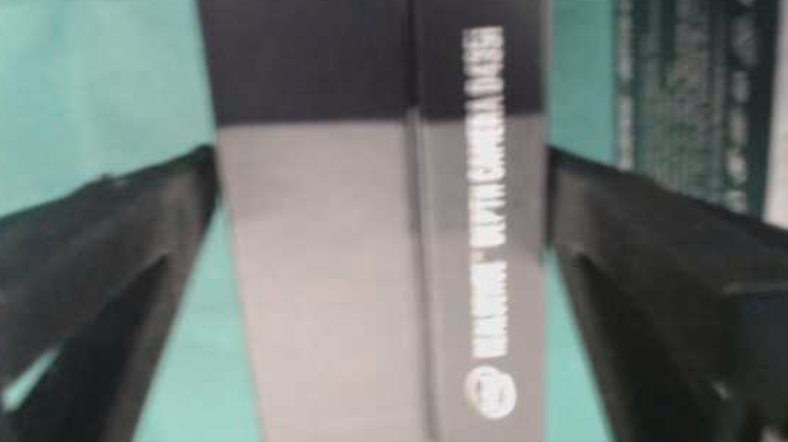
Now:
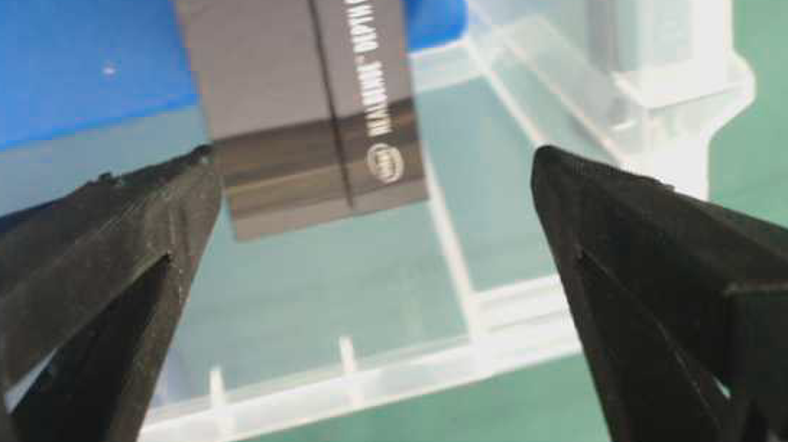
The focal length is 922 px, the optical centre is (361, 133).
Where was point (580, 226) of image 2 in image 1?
on the gripper
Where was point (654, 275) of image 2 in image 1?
on the gripper
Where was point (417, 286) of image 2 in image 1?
out of view
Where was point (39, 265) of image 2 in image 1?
on the gripper
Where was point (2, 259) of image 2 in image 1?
on the gripper
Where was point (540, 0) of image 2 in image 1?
out of view
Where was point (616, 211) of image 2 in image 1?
on the gripper
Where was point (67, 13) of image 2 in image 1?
out of view
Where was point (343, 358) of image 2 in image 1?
out of view
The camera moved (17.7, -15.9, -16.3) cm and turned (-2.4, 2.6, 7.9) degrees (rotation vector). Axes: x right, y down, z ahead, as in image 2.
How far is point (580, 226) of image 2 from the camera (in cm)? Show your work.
Match in image 1: it moves with the camera, so can't triangulate
Depth by eye ≈ 13.5 cm
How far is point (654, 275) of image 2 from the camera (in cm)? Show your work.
Match in image 1: it moves with the camera, so can't triangulate
Depth by eye ≈ 10.8 cm
